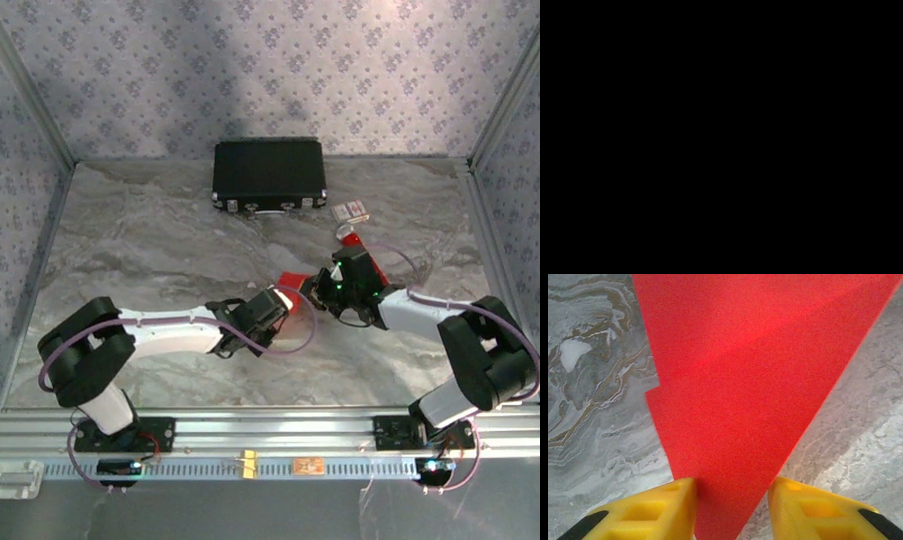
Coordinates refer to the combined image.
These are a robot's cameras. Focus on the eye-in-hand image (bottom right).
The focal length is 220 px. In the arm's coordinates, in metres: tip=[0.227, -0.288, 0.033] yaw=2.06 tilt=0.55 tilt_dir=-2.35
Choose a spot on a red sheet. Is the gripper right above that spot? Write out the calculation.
Red sheet: pixel (753, 373)
Going straight down, the gripper lands at: (732, 487)
Error right in the image ≈ 0.010 m
Error up in the image ≈ 0.050 m
Image right, in the arm's axes = (cos(yaw), sin(yaw)) = (cos(2.06), sin(2.06)) = (-0.470, 0.883)
Image up, in the arm's axes = (-sin(yaw), cos(yaw)) = (-0.883, -0.470)
Move = error right × image right + error up × image up = 0.010 × (-0.470, 0.883) + 0.050 × (-0.883, -0.470) = (-0.049, -0.015) m
Goal = tip + move = (0.227, -0.288) + (-0.049, -0.015) = (0.178, -0.303) m
Length of the move = √((-0.049)² + (-0.015)²) = 0.051 m
Lined up (within 0.02 m)? 0.051 ≥ 0.02, so no
